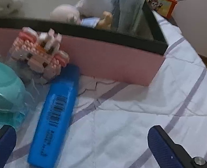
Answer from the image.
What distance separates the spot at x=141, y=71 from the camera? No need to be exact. 17 centimeters or so.
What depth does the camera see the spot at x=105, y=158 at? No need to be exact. Looks like 12 centimeters.
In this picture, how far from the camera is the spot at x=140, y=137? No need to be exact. 14 centimeters.
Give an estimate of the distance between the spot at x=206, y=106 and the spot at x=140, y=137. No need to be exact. Just about 11 centimeters.
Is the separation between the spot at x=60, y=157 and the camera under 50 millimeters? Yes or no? No.
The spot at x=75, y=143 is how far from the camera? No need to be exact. Maybe 13 centimeters.
